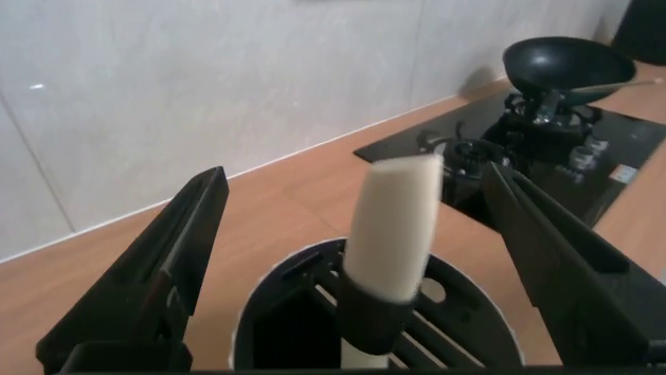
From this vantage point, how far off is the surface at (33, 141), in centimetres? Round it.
46 cm

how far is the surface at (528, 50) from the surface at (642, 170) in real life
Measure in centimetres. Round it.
40 cm

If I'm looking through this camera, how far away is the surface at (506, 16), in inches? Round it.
41 in

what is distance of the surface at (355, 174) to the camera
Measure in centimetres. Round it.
70 cm

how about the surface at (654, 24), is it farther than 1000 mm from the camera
yes

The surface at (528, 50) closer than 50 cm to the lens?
no

